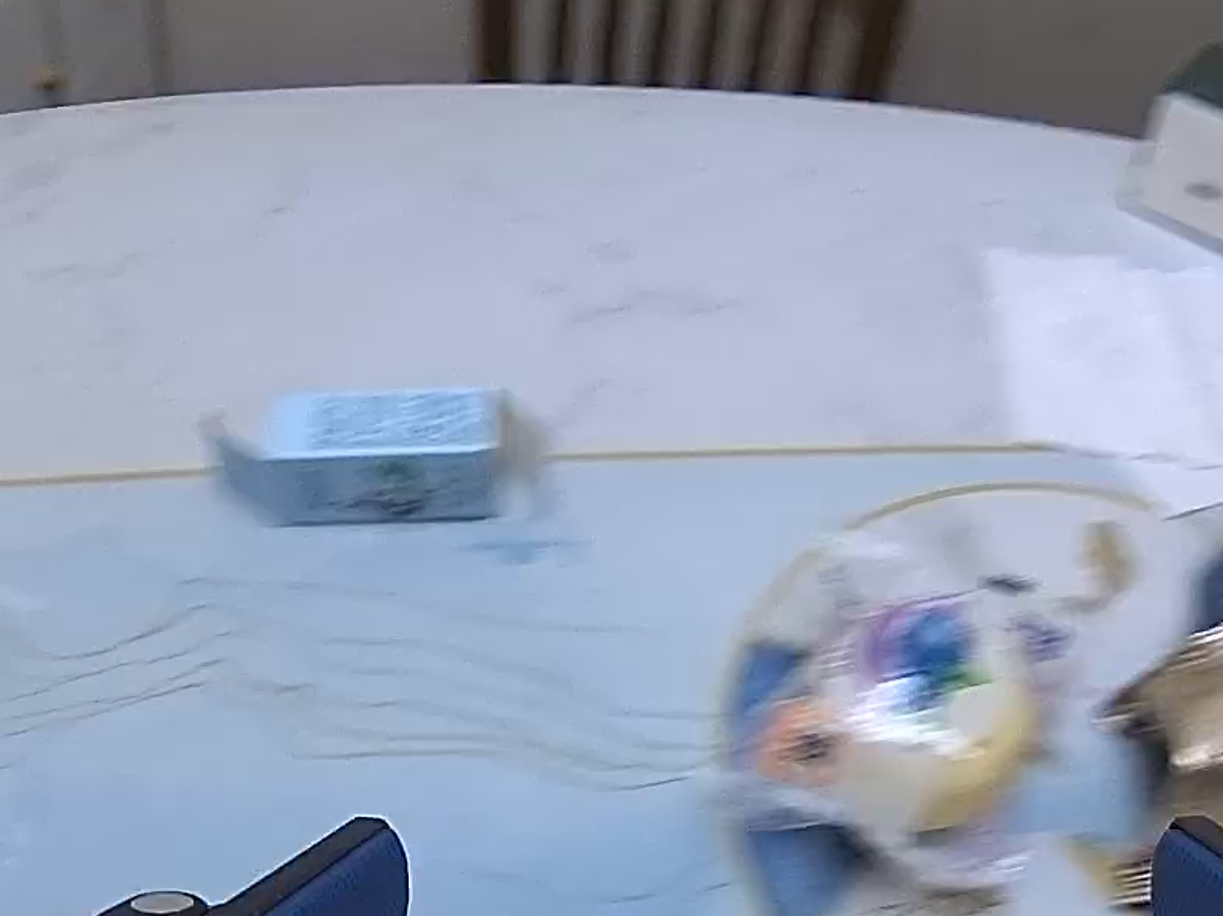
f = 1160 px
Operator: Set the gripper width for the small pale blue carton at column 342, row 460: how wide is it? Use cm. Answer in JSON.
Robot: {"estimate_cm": 4.0}
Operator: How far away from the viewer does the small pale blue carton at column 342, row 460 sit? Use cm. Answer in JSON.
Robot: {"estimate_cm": 32.7}
